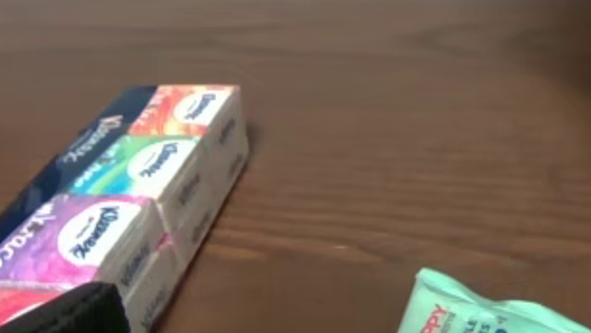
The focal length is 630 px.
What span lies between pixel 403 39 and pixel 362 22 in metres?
0.053

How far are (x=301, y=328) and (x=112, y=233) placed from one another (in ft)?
0.310

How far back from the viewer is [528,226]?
13.05 inches

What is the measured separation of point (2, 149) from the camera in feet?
1.542

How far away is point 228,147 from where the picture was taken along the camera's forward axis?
0.382 m

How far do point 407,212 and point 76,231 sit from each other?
0.547 feet

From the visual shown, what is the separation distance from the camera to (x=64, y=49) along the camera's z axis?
1.924 ft

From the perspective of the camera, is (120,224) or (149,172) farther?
(149,172)

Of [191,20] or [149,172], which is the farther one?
[191,20]

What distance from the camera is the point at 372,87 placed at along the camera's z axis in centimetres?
46.8

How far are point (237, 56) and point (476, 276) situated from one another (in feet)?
0.992

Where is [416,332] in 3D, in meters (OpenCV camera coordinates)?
(0.051, 0.069, 0.263)

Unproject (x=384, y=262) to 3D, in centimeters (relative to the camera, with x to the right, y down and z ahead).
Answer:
(4.7, 5.0, 32.9)

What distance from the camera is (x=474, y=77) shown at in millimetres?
458

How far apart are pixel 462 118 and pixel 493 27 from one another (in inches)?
5.60

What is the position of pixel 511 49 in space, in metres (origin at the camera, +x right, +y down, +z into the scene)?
(0.176, -0.095, 0.485)

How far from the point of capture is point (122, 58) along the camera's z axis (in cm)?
55.9

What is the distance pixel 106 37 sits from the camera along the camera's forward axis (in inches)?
23.42

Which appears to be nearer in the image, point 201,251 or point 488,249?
point 488,249

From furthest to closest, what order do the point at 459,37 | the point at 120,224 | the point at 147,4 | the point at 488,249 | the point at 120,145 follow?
the point at 147,4 > the point at 459,37 > the point at 120,145 > the point at 488,249 > the point at 120,224

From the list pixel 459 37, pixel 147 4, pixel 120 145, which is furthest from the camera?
pixel 147 4

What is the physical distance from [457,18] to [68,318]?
508 millimetres

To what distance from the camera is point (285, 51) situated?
0.532m
